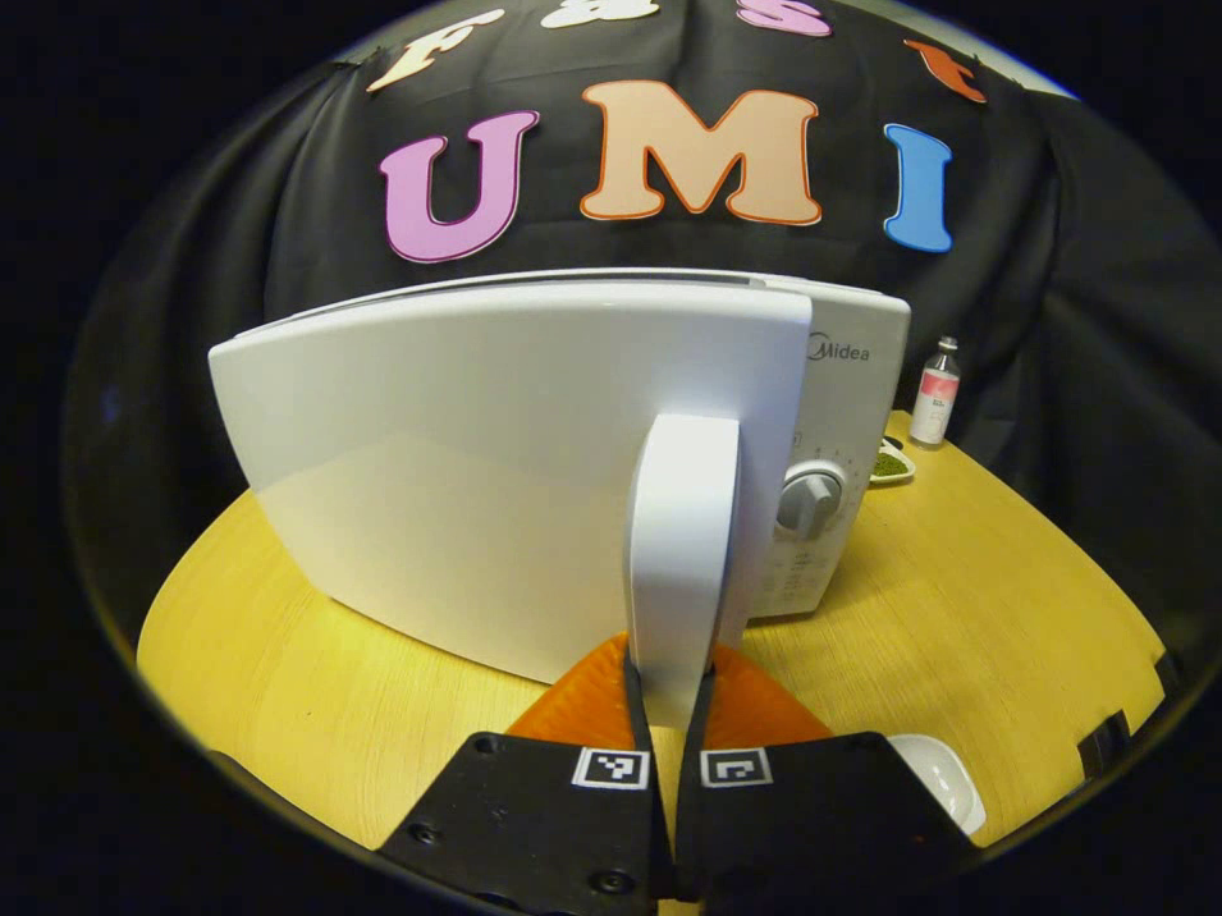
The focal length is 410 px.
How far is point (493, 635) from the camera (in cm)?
17.3
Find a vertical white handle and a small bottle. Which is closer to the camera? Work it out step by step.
Vertical white handle: at (680, 523), depth ≈ 8.5 cm
Small bottle: at (942, 374), depth ≈ 46.7 cm
Comparison: 8.5 < 46.7
Answer: vertical white handle
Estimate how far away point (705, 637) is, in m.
0.095
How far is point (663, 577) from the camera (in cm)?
8.6
